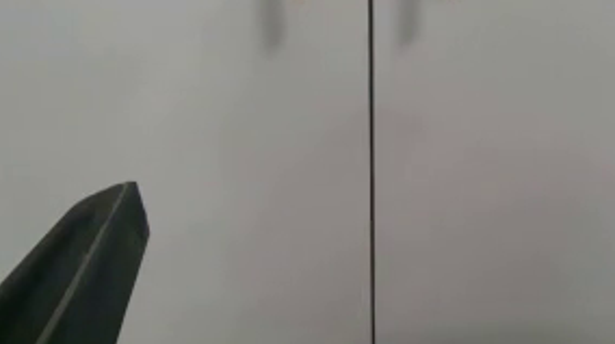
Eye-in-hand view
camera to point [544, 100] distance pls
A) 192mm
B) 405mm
B) 405mm
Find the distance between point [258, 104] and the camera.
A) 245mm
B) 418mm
B) 418mm
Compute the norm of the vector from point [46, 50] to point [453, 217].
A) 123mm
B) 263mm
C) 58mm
B) 263mm
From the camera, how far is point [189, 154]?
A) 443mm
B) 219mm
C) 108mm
A) 443mm
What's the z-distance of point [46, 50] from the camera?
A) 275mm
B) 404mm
B) 404mm
